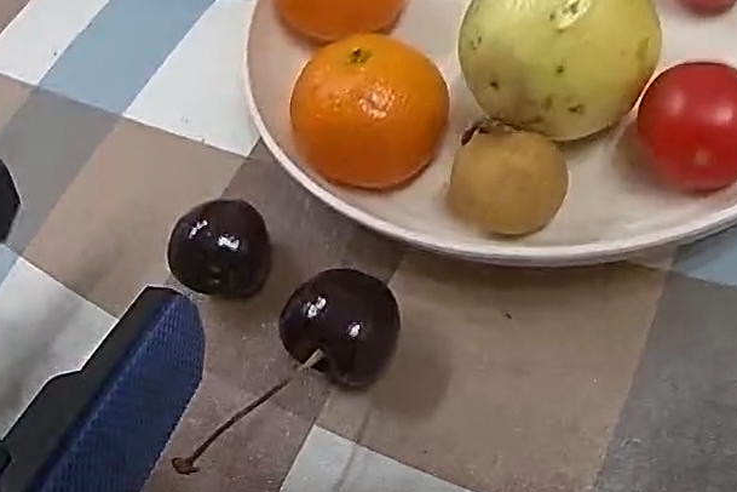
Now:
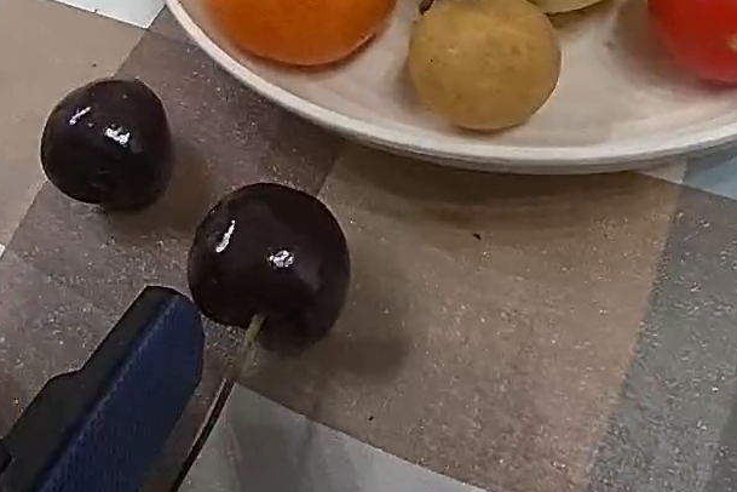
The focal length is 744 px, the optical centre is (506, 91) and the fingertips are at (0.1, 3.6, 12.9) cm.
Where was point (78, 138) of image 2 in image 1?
[197, 245]
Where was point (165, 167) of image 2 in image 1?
[266, 267]
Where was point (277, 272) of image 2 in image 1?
[340, 330]
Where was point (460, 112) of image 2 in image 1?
[489, 222]
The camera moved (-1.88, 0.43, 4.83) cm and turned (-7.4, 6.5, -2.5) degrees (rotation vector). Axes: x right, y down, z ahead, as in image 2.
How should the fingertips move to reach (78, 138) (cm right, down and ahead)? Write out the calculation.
Match in image 1: (197, 245)
Lens distortion: too large to triangulate
Depth ≈ 14.8 cm
Right of the camera ≈ -9.7 cm
Down from the camera ≈ 1.1 cm
Offset = (right, down, depth) − fingertips = (-9.7, 1.1, 14.8) − (0.1, 3.6, 12.9) = (-9.8, -2.5, 1.9) cm
Between the fingers? no
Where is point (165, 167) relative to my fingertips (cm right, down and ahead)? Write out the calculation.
Match in image 1: (266, 267)
Lens distortion: too large to triangulate
Depth ≈ 16.2 cm
Right of the camera ≈ -8.1 cm
Down from the camera ≈ 1.8 cm
Offset = (right, down, depth) − fingertips = (-8.1, 1.8, 16.2) − (0.1, 3.6, 12.9) = (-8.2, -1.8, 3.3) cm
Between the fingers? no
